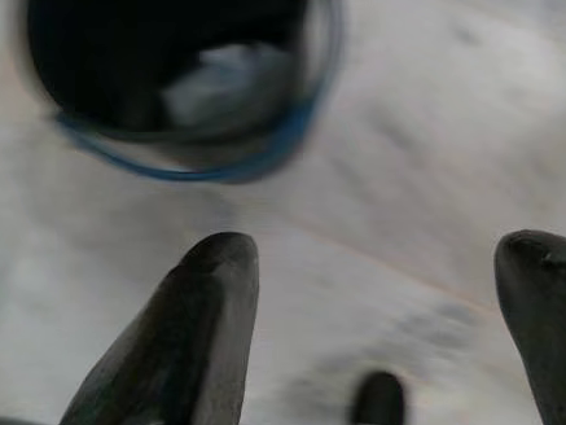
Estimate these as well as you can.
camera-to-point <244, 261> distance: 0.088 m.
which farther point <372, 176> vs point <232, 268>: Point <372, 176>.
depth of point <428, 376>: 0.637 m.
point <544, 401> depth: 0.083 m.
point <399, 105> distance from lens: 0.702 m.
distance camera to point <486, 390>: 0.623 m.
true distance point <428, 376> to point <399, 105>: 0.350 m.
3D dist point <486, 390> to point <544, 401>: 0.605 m.
